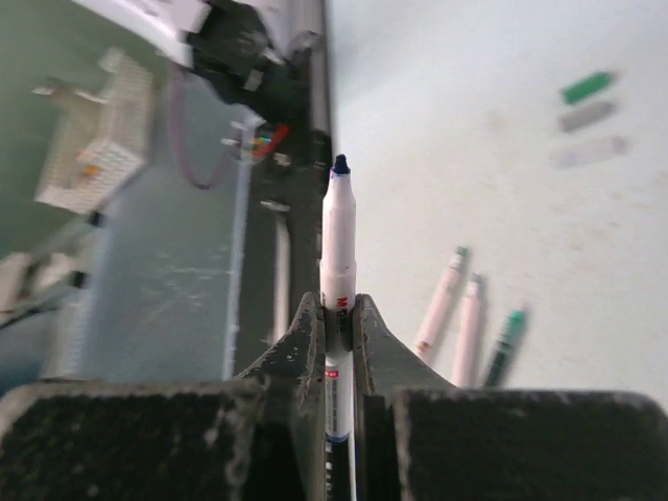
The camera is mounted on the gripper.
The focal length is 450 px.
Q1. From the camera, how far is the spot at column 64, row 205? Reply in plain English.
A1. Along the camera's viewing axis, the spot at column 64, row 205 is 0.838 m out.

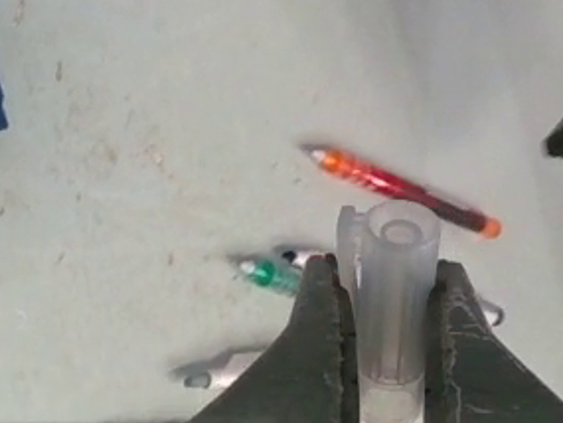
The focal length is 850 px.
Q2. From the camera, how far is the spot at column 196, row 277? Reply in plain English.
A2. Along the camera's viewing axis, the spot at column 196, row 277 is 0.270 m out.

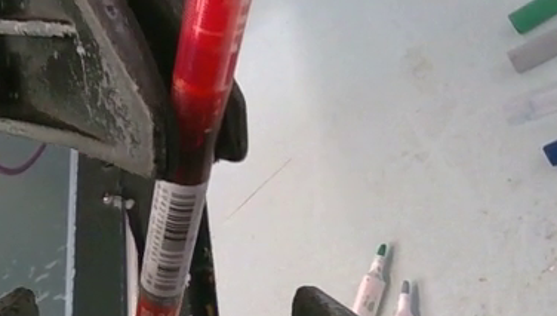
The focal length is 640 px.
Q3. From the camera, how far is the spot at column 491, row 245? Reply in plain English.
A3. Along the camera's viewing axis, the spot at column 491, row 245 is 0.333 m out.

